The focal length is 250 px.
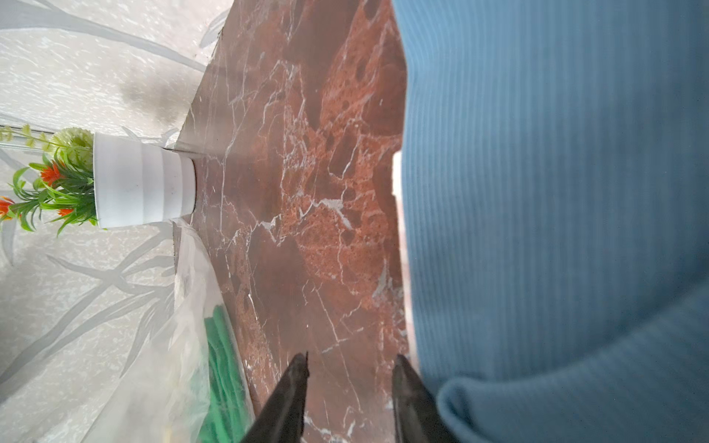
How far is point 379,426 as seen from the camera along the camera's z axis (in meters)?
0.12

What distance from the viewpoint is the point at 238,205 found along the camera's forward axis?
10.14 inches

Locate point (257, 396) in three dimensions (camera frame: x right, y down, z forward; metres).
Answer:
(-0.083, 0.151, 0.232)

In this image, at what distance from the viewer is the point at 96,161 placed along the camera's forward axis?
314 millimetres

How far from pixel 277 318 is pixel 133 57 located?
0.42 metres

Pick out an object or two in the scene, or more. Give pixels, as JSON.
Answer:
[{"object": "folded blue ribbed garment", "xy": [555, 191]}]

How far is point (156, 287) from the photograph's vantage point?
652 millimetres

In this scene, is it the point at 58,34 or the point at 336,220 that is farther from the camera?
the point at 58,34

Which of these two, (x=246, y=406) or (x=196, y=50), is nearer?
(x=246, y=406)

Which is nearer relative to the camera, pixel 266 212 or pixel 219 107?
pixel 266 212

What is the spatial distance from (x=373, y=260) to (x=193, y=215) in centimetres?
40.8

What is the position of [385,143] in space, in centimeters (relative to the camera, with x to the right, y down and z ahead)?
(1.8, -3.3, 11.1)

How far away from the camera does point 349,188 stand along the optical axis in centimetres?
13.0

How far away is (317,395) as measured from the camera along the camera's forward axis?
0.519 feet

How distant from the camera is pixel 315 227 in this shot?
154 millimetres

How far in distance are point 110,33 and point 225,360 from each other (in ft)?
1.34

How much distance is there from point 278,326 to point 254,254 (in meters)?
0.07

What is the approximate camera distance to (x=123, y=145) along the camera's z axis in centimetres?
34.5
